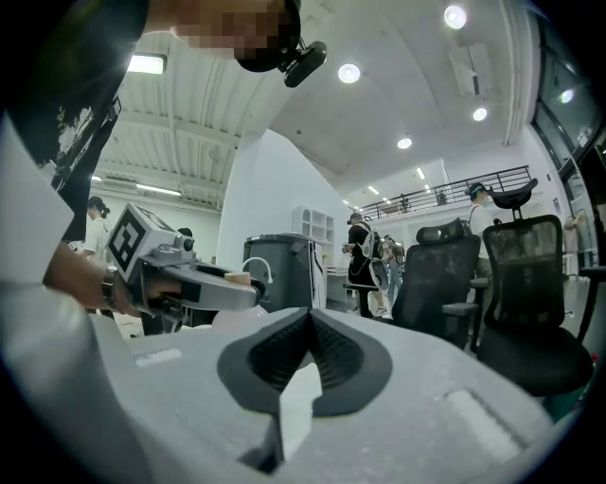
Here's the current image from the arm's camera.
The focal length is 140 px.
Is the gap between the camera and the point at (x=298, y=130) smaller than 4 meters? No
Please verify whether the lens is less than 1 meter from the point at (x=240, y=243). No
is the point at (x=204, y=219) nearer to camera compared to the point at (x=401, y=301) No
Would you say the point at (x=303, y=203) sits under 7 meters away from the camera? Yes
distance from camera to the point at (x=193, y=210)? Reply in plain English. Looks like 3.99 meters.
